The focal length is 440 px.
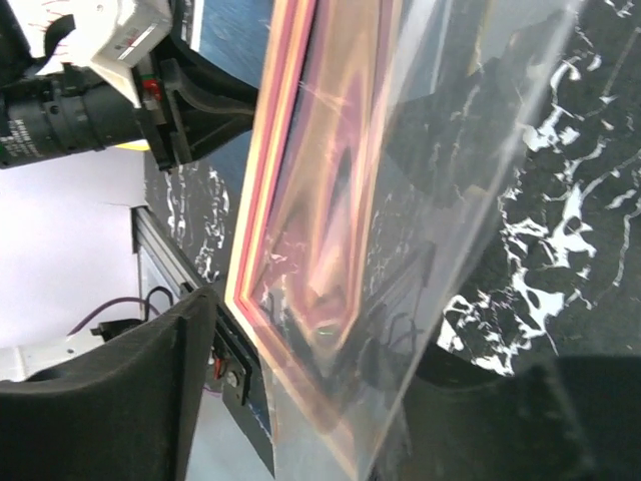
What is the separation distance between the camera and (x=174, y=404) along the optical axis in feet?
0.315

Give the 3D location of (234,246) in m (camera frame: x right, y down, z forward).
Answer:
(-0.085, 0.006, 0.429)

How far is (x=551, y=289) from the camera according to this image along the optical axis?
0.723 ft

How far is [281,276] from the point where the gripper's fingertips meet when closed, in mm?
263

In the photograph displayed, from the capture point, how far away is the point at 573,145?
202mm

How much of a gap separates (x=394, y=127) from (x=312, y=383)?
24.0cm

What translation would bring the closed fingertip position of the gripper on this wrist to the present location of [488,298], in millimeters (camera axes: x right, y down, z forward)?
(110, 13, 100)

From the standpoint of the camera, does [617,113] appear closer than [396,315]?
Yes

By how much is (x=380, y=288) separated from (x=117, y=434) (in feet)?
0.855

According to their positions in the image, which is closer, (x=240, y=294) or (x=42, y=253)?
(x=240, y=294)

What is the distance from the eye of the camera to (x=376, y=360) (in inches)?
3.39

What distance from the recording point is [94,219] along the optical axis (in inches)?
28.70

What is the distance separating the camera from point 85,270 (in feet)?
2.518

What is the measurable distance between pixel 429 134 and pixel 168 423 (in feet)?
0.717

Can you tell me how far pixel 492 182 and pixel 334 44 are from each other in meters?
0.149

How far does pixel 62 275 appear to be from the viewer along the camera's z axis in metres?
0.743

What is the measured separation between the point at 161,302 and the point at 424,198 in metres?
0.591

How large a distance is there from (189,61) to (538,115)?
0.227 metres

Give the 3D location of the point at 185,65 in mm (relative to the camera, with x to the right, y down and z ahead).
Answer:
(-95, -123, 301)

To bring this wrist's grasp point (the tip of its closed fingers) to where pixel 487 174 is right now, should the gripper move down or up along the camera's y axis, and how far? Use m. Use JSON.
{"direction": "up", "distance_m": 0.054}

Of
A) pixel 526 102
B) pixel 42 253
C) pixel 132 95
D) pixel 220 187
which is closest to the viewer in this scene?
pixel 526 102

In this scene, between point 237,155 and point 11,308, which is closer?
point 237,155

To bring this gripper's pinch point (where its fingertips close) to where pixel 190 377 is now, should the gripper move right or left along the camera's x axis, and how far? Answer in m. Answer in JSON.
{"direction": "left", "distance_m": 0.019}

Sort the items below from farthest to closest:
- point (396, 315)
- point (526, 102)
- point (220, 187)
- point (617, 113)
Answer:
point (220, 187)
point (396, 315)
point (526, 102)
point (617, 113)

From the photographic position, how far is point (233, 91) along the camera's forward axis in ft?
1.119

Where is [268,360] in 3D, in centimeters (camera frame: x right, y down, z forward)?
(-5.1, 11.7, 42.1)

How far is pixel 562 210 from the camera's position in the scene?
210mm
